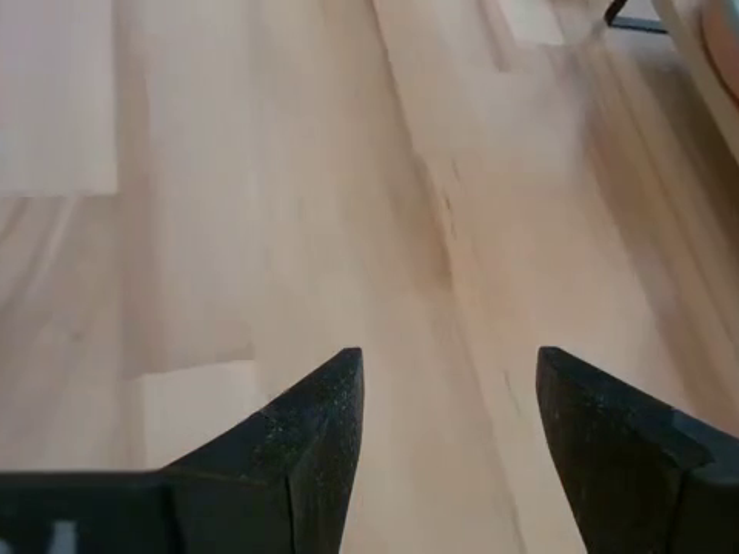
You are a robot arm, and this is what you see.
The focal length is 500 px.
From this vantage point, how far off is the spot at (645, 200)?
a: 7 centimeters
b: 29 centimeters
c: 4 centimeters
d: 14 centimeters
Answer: b
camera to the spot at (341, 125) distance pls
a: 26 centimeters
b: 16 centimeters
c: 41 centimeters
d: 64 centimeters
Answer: a
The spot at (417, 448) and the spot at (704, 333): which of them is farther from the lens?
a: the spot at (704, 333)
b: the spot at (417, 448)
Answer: a
